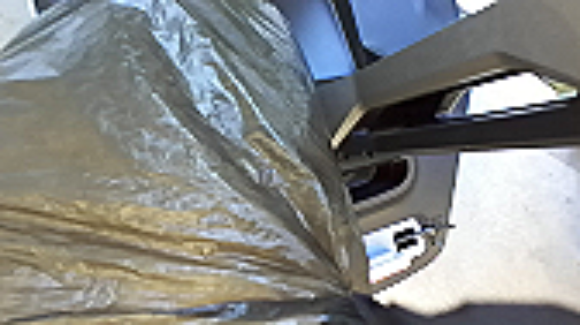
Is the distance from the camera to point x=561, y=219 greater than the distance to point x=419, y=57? yes
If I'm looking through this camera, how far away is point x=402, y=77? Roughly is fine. 0.23 m
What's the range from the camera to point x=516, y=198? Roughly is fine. 1.21 m
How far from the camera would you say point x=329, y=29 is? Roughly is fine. 0.53 m
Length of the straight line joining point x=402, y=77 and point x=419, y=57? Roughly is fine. 0.02 m
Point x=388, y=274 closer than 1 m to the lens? yes
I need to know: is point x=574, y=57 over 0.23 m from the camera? no
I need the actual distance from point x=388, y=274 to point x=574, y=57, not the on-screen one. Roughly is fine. 0.41 m
